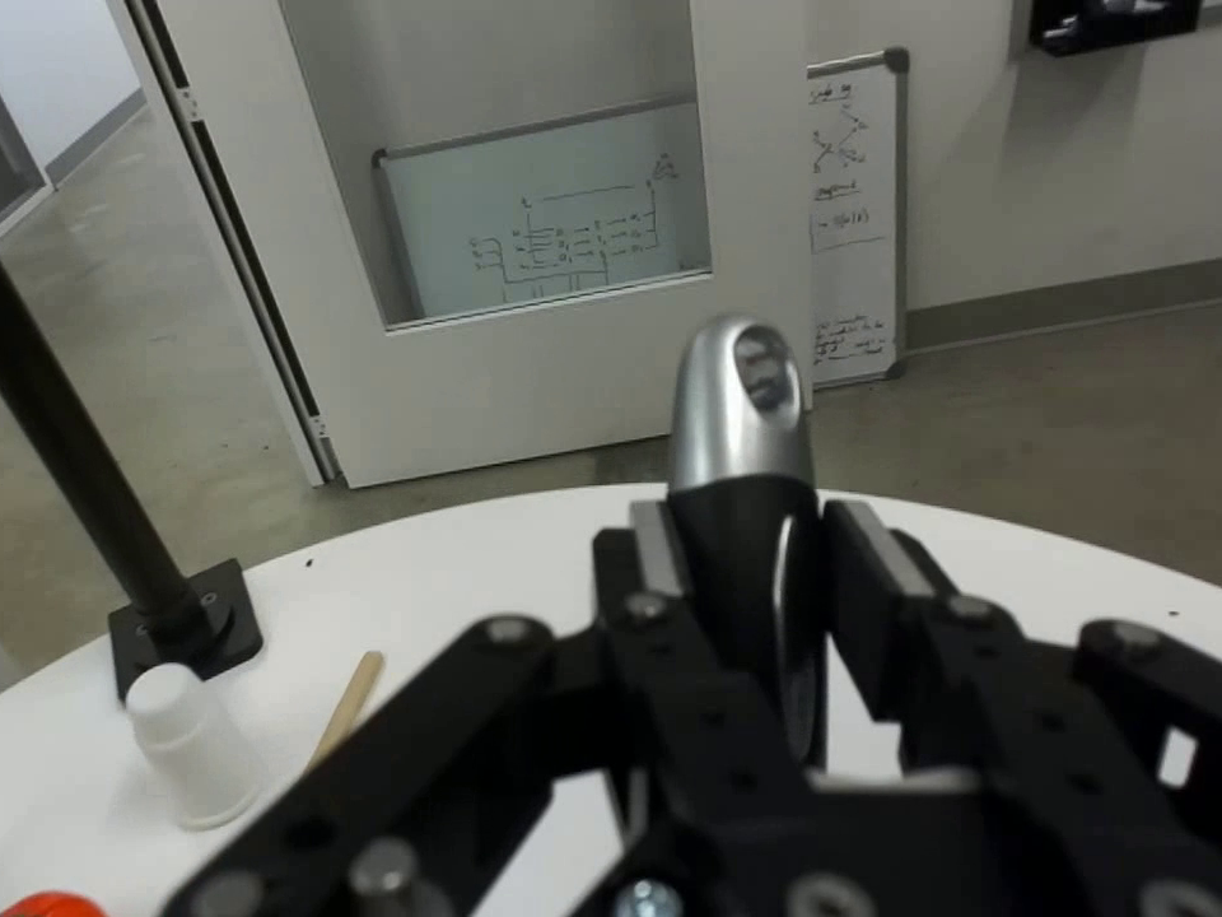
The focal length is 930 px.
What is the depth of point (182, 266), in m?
3.099
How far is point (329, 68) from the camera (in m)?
1.504
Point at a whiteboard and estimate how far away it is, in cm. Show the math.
Location: (542, 212)
Endpoints: (532, 126), (564, 298)
Span in pixels = √((564 − 532)² + (298 − 126)²) = 175 px
Actual span ≈ 32.3 cm
Distance = focal length × actual span / span in pixels = 930 × 32.3 / 175 = 171.7 cm
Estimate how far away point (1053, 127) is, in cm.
171.8
